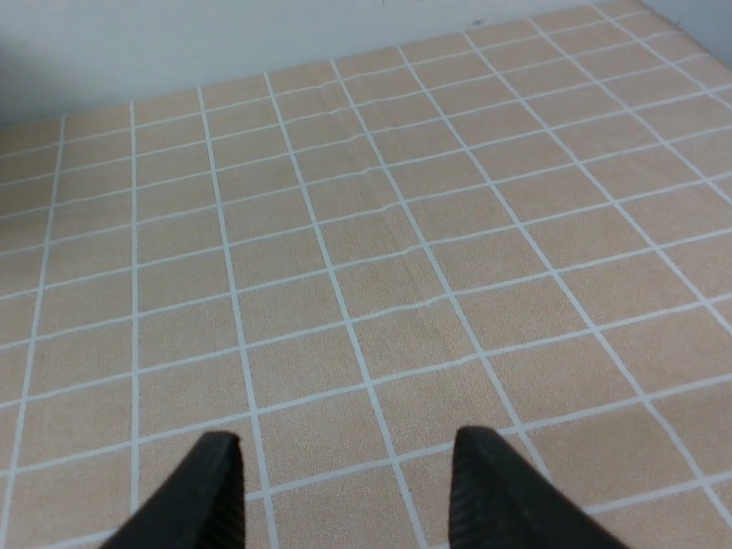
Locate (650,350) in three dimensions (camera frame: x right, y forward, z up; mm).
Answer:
(112, 319, -30)

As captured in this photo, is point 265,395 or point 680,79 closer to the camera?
point 265,395

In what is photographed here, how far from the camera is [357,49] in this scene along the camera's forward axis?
56.9 cm

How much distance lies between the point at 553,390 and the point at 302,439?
9.8 centimetres

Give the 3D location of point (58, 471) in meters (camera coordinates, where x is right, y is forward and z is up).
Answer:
(-0.119, 0.297, -0.076)

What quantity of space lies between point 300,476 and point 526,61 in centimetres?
35.0

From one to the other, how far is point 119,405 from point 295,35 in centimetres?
32.5

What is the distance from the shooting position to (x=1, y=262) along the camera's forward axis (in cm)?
41.3

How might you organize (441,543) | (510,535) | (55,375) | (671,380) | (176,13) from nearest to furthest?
(510,535) < (441,543) < (671,380) < (55,375) < (176,13)

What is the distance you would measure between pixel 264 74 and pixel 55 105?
150mm

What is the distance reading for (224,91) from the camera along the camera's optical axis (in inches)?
21.64

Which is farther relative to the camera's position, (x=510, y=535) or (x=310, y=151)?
(x=310, y=151)

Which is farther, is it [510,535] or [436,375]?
[436,375]

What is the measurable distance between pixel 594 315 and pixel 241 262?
0.168 metres

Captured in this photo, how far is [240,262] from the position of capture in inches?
15.40

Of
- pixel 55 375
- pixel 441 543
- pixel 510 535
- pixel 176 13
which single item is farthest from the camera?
pixel 176 13

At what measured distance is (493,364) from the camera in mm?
320

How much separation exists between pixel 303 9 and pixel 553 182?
0.231m

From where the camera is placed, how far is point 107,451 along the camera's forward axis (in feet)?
0.995

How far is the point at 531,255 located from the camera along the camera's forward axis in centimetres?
37.2

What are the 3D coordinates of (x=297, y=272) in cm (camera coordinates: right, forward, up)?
(-3.3, 37.9, 0.1)

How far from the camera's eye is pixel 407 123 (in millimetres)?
483

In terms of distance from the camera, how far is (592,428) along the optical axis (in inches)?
11.49
